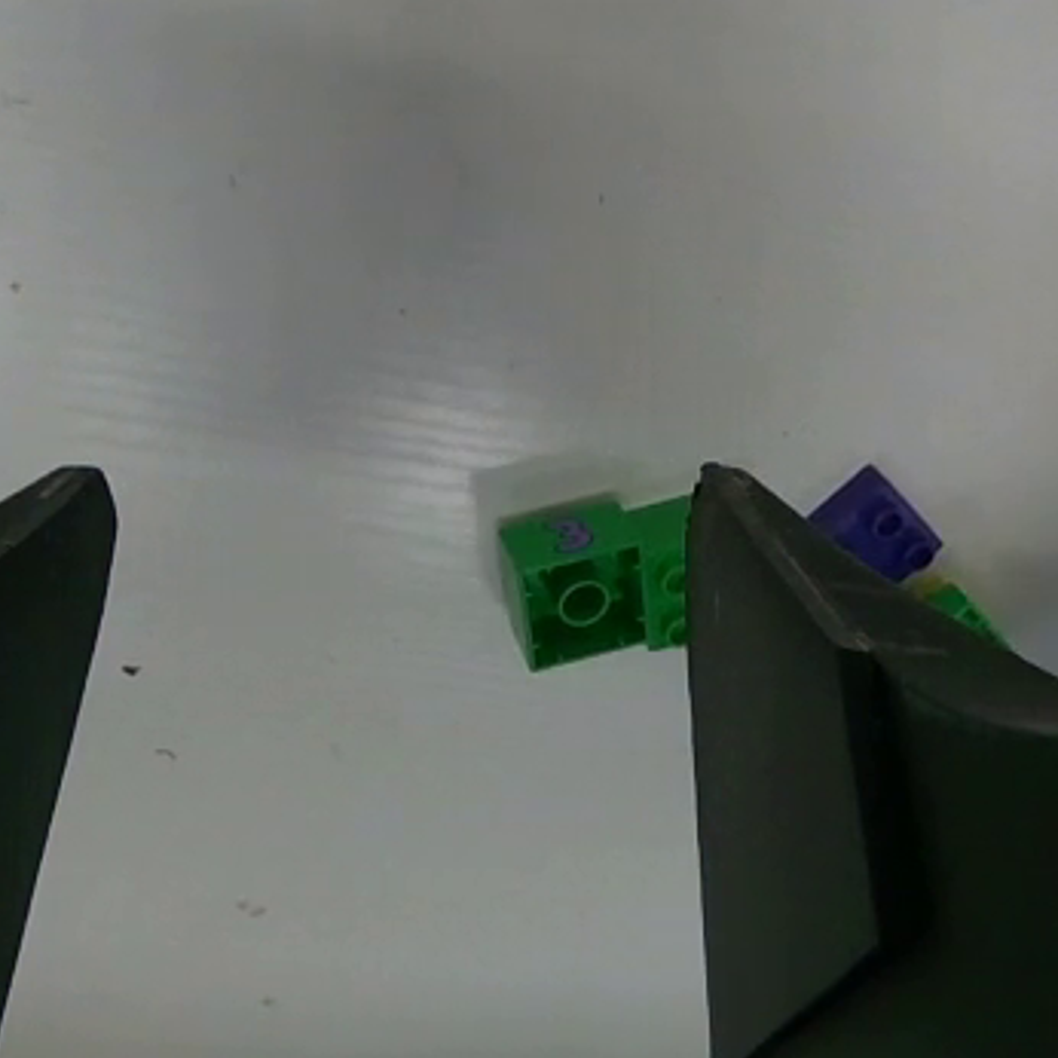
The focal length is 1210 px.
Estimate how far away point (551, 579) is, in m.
0.291
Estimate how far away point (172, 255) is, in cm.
25.7
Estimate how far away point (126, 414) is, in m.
0.270
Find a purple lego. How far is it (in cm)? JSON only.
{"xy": [869, 518], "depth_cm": 31.3}
